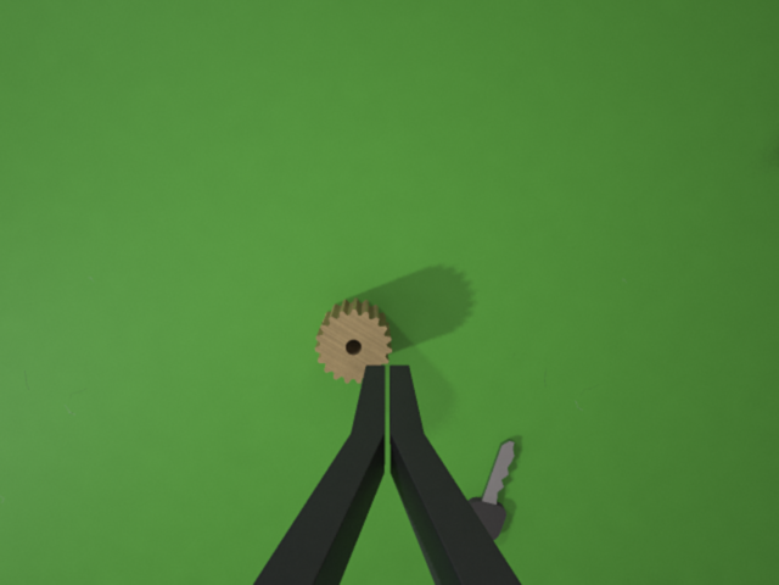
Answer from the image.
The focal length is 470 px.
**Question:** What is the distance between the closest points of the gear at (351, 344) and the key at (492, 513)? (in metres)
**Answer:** 0.071

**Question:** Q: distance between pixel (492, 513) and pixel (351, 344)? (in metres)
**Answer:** 0.108

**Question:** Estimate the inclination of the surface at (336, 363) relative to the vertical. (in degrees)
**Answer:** 90

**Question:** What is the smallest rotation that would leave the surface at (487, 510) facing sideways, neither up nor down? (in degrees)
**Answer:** 89

